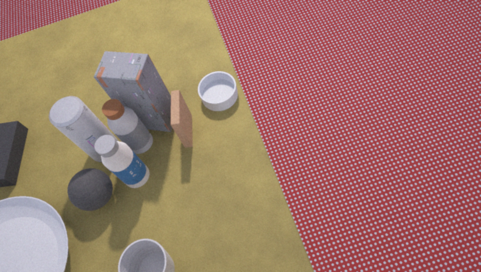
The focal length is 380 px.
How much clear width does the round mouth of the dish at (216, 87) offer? around 63 mm
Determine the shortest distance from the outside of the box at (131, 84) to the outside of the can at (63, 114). around 35 mm
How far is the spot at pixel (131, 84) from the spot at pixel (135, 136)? around 99 mm
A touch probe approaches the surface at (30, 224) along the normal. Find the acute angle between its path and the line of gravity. around 0°
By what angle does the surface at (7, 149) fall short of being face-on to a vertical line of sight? around 1°
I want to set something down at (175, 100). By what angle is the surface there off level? around 1°
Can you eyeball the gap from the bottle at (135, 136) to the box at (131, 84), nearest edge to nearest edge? around 3 mm
